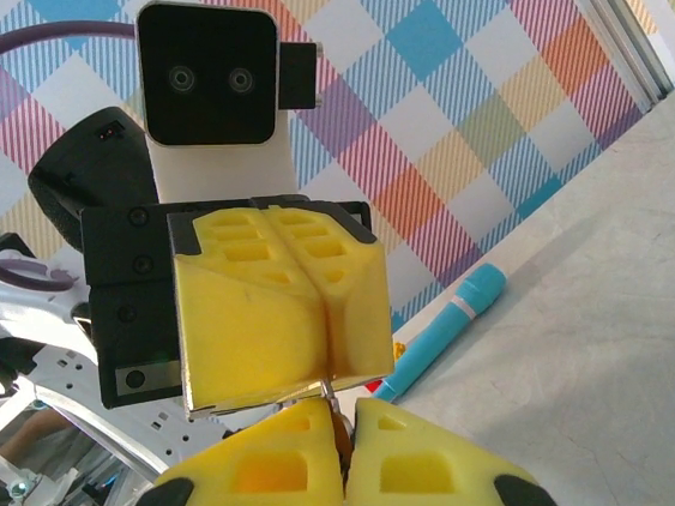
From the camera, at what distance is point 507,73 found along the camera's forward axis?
72.7 centimetres

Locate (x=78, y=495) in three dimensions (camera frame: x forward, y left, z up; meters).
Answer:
(1.109, 0.614, -0.576)

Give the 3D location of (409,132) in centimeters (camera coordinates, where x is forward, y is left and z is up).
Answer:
(72.7, -11.1, 18.6)

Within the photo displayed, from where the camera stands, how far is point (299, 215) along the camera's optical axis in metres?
0.135

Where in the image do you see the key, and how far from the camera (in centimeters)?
(331, 407), 8.7 centimeters

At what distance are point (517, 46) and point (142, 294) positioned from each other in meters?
0.743

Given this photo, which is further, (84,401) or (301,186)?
(301,186)

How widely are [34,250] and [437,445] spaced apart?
777mm

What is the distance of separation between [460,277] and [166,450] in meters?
0.477

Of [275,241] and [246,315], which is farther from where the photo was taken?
[275,241]

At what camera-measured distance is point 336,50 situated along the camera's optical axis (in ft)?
2.245

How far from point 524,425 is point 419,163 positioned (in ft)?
1.420

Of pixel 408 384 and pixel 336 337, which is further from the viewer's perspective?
pixel 408 384

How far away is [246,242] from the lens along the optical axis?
0.111 metres

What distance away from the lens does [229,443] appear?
7.4 centimetres

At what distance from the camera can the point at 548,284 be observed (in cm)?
55.5

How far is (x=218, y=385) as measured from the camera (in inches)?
3.78

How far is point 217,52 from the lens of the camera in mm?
143
